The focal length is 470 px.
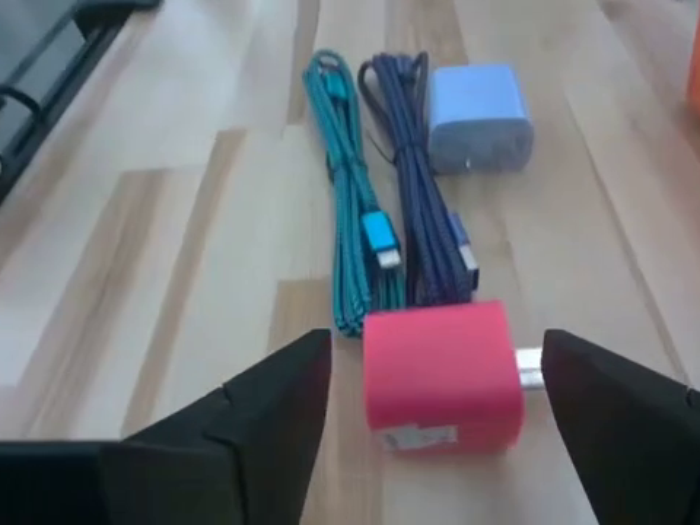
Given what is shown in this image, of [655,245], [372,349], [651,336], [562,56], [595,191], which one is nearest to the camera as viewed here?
[372,349]

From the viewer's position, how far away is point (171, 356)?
16.4 centimetres

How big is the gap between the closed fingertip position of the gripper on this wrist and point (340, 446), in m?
0.05

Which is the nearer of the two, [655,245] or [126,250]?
[655,245]

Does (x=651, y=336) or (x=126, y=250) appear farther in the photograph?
(x=126, y=250)

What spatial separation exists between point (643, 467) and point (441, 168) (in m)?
0.15

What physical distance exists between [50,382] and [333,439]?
0.10m

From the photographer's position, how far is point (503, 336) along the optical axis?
109 millimetres

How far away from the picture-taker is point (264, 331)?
16.4 centimetres

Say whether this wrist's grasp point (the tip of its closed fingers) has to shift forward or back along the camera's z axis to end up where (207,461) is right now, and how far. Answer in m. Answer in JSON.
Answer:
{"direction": "back", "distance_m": 0.055}

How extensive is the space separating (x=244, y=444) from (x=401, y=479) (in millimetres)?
79

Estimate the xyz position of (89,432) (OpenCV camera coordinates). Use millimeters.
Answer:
(-79, 52, 151)

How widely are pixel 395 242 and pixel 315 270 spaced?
0.113ft

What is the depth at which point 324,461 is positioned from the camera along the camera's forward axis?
133 mm

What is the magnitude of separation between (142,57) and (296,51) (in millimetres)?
100

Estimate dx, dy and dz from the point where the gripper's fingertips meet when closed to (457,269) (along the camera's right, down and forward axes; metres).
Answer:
(0.014, -0.017, 0.043)

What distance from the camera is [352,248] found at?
16.4 centimetres

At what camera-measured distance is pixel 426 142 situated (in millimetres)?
195

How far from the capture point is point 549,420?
12.9 centimetres

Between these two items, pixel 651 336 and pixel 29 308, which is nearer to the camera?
pixel 651 336

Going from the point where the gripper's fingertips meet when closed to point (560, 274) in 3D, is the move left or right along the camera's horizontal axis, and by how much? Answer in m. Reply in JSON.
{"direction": "right", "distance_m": 0.052}

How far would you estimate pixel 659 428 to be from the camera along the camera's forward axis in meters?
0.06

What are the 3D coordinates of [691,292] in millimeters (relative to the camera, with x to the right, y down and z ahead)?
(113, 10, 146)

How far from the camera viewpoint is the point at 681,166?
0.595ft

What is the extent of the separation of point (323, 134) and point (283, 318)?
8.7 centimetres

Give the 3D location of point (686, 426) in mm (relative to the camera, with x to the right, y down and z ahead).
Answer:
(45, 22, 59)

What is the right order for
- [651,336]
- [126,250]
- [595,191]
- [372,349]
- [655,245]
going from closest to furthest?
[372,349] < [651,336] < [655,245] < [595,191] < [126,250]
